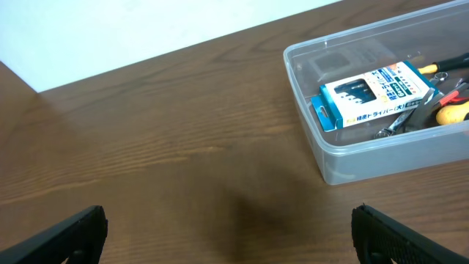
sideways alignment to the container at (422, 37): Right by 273 mm
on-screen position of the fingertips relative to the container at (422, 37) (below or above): Below
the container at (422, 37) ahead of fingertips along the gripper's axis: 300 mm
